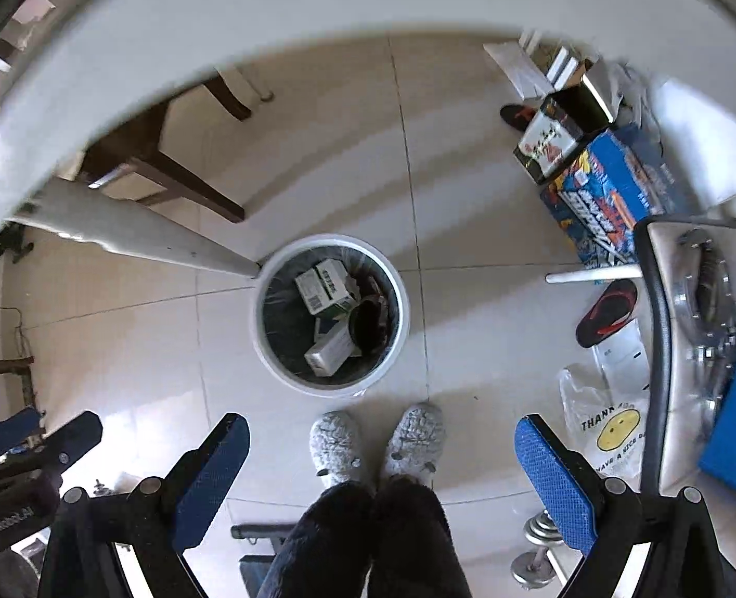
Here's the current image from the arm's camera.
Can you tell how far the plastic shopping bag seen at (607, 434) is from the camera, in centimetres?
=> ~56 centimetres
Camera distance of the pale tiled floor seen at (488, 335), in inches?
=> ~28 inches
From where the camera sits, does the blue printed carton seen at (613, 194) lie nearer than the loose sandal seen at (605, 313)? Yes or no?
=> yes
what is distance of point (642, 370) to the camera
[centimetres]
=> ~63 centimetres
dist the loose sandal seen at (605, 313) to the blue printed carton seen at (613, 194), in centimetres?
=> ~35 centimetres
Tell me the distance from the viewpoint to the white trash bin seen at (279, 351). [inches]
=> ~21 inches
